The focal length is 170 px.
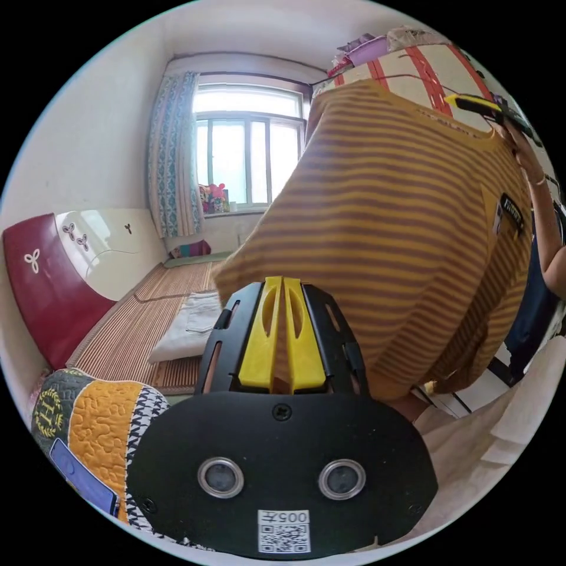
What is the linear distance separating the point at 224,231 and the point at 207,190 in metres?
0.677

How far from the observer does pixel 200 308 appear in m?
0.750

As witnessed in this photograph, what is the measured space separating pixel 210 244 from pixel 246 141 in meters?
1.792

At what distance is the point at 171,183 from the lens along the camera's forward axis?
1584 mm

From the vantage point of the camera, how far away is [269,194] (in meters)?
2.550

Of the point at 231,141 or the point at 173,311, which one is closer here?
the point at 173,311

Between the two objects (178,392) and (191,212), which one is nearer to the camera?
(178,392)

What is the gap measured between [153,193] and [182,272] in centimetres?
121.0

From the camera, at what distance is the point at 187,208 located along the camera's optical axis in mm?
1780

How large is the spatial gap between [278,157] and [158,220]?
2.141 meters

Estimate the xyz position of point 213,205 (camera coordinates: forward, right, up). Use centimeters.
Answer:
(211.1, -104.3, 116.4)

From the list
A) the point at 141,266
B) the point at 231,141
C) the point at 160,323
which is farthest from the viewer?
the point at 231,141

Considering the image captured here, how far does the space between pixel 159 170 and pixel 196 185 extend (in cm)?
57.2

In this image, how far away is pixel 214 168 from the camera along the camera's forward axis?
6.723 ft

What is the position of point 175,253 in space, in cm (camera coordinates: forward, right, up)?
(201.3, -154.3, 46.1)

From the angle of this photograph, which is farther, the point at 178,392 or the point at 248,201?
the point at 248,201

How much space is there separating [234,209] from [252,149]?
1.130 meters

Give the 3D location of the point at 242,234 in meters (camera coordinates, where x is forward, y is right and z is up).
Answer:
(2.303, -0.629, 0.751)

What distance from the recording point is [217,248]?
2239mm

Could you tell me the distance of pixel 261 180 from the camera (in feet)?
7.875

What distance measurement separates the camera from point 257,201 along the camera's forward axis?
8.275 ft

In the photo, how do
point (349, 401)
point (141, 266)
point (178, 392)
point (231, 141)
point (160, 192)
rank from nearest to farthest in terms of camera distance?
point (349, 401) < point (178, 392) < point (141, 266) < point (160, 192) < point (231, 141)

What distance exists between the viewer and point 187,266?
5.770ft
